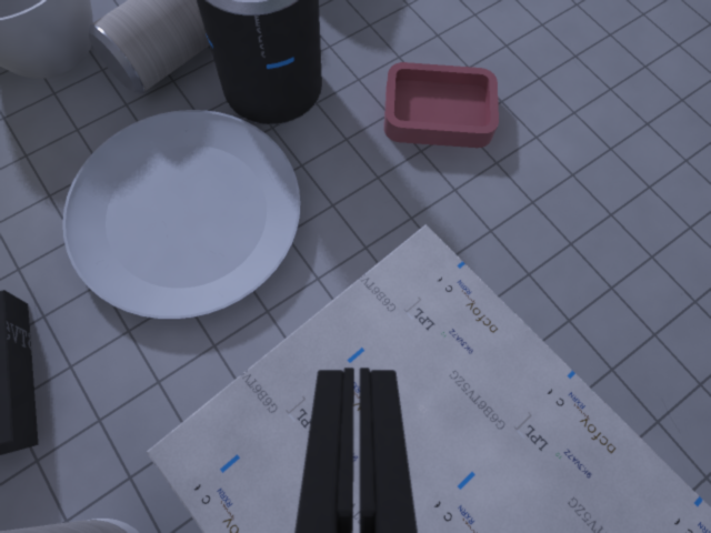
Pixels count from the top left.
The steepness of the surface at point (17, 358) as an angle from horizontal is 90°.
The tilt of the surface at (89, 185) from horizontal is 25°.
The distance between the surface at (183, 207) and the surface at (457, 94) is 21.5 centimeters.
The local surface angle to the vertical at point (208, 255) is 90°.
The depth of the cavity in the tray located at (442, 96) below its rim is 1.2 centimeters.
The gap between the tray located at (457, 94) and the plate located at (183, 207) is 7.5 centimeters.
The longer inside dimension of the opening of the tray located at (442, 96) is 6.8 centimeters.
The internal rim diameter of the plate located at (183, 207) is 15.1 centimeters.
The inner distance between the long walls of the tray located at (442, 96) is 4.6 centimeters.
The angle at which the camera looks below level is 68°.
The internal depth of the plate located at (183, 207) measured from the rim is 1.0 centimeters.
